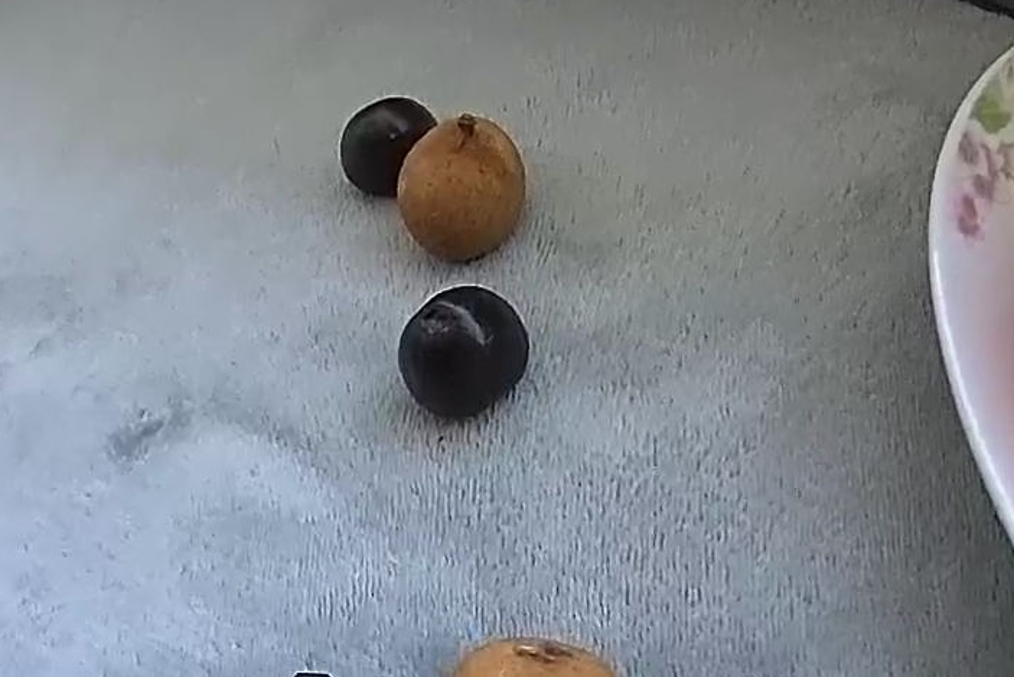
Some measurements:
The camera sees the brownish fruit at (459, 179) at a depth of 16.9 centimetres.
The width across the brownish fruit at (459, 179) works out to 2.7 centimetres.
